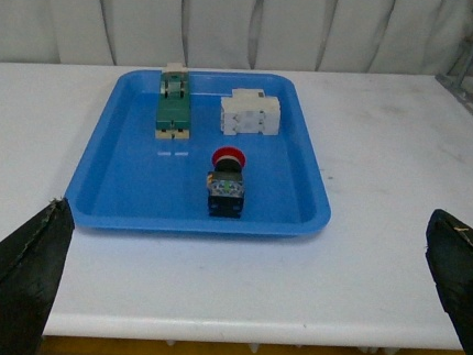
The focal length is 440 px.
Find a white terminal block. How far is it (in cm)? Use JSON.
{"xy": [250, 112], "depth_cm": 57.9}
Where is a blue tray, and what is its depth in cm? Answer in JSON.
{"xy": [138, 180], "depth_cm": 50.8}
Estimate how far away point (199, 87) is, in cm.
68.1
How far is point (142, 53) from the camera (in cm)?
72.1
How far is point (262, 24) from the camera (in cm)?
67.7
